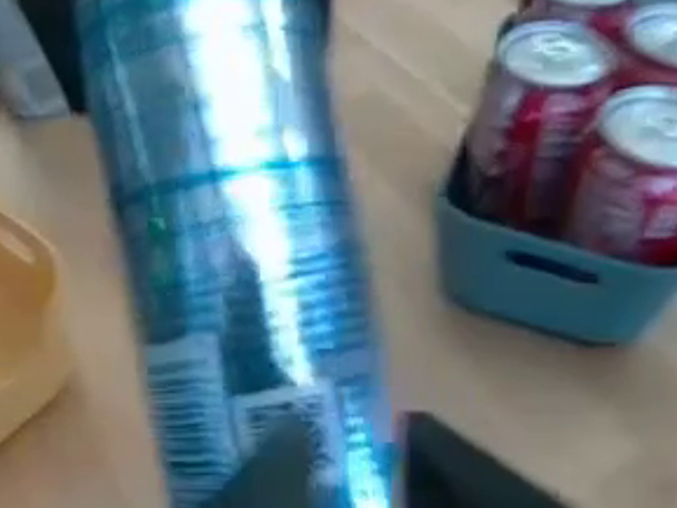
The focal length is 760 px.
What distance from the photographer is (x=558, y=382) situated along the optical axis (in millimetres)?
409

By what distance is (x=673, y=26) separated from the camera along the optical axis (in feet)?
1.348

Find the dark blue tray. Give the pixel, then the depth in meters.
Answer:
[577, 284], 0.383 meters

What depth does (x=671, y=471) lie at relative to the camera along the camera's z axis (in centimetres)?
37.4

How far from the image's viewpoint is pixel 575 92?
0.378 metres

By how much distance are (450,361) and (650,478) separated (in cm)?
11.3

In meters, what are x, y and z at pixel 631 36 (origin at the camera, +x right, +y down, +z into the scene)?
(0.147, -0.109, 0.405)

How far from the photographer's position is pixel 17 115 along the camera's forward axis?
1.862 ft

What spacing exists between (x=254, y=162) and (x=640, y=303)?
11.32 inches

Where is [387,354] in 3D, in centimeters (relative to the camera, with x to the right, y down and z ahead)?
(2.7, 5.6, 42.2)

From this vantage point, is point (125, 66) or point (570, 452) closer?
point (125, 66)

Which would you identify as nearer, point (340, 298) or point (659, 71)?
point (340, 298)

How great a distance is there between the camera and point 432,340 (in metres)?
0.428

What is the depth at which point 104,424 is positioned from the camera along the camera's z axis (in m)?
0.392

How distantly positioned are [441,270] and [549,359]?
0.248 feet

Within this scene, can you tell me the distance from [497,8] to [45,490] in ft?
1.687

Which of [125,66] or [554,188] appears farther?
[554,188]

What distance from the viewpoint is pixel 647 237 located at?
0.359 meters
